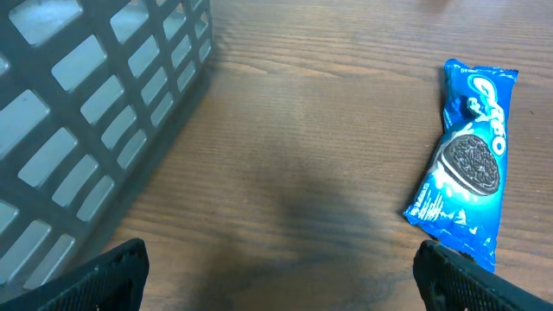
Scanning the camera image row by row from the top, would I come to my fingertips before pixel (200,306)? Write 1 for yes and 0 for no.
1
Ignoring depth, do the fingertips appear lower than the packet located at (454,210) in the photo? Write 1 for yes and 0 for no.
1
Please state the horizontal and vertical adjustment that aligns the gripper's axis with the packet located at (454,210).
right by 11.8 cm; down by 4.2 cm
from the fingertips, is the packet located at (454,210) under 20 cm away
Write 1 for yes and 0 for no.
1
